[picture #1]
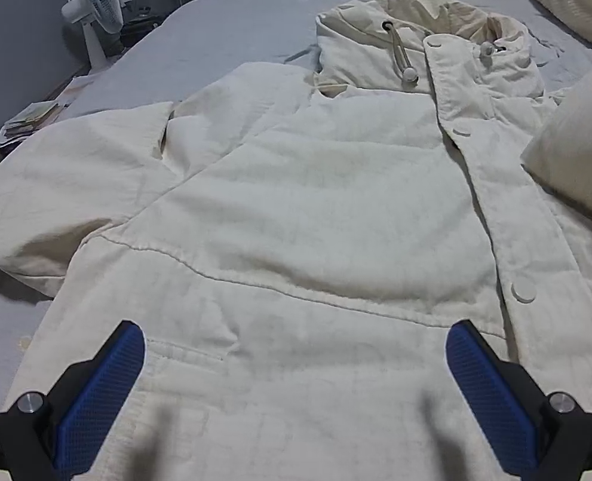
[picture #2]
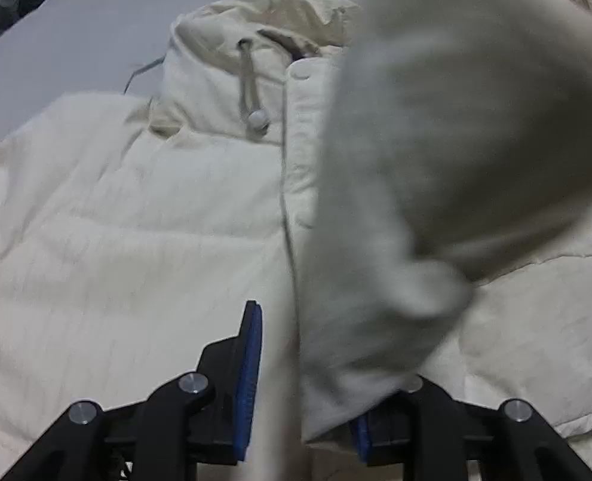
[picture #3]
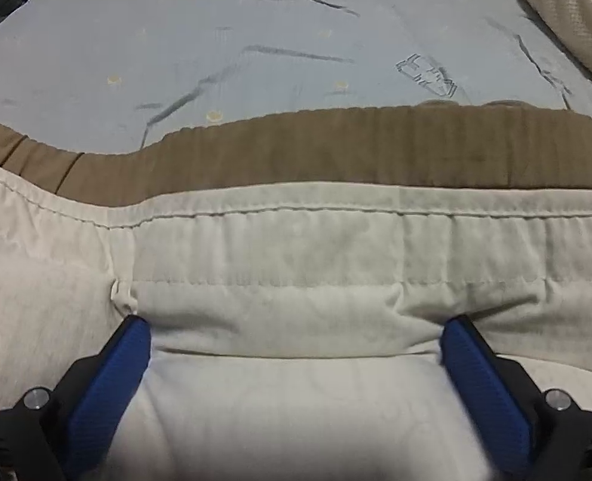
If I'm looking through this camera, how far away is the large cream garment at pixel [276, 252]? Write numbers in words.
four inches
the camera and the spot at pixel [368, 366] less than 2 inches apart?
no
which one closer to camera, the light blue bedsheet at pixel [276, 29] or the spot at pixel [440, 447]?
the spot at pixel [440, 447]
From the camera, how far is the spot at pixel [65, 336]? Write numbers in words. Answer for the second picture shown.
six inches
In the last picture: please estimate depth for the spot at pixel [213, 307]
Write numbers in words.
four inches
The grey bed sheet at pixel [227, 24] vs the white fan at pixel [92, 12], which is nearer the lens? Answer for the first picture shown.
the grey bed sheet
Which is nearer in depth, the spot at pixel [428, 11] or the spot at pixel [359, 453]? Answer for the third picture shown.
the spot at pixel [359, 453]
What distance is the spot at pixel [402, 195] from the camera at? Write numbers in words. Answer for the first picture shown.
nine inches
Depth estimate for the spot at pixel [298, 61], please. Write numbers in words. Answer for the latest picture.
thirteen inches
